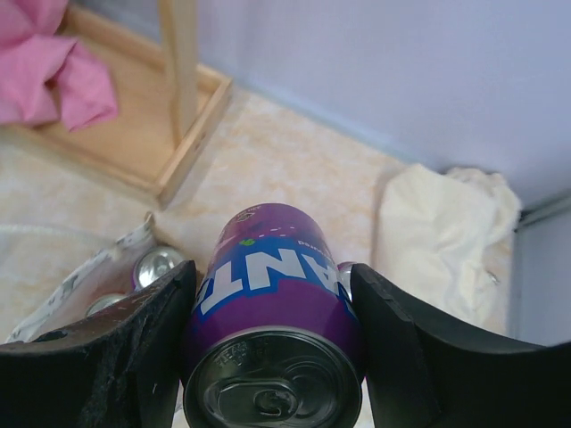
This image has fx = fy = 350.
### distance from camera to the surface at (13,177)?
(a) 81.6 cm (b) 27.8 cm (c) 139.6 cm (d) 47.7 cm
d

### distance from camera to the surface at (82,312)?
(a) 33.9 cm (b) 63.7 cm
a

### distance from camera to the surface at (79,328)?
(a) 4.6 cm (b) 7.6 cm
b

